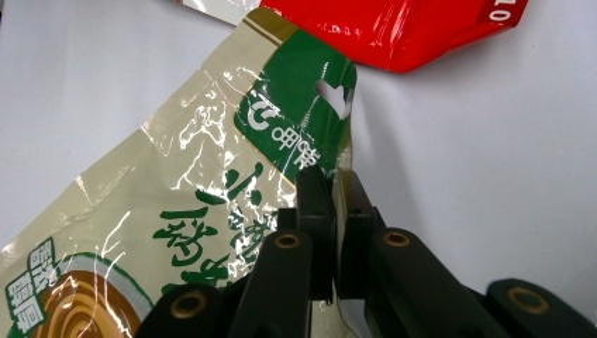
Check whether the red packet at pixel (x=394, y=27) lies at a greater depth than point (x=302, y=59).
Yes
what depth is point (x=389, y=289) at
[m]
~0.061m
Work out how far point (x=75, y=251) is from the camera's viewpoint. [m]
~0.099m
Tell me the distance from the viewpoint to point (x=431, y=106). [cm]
~11.4cm
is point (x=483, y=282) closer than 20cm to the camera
Yes
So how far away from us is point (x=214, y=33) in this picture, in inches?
~5.6in
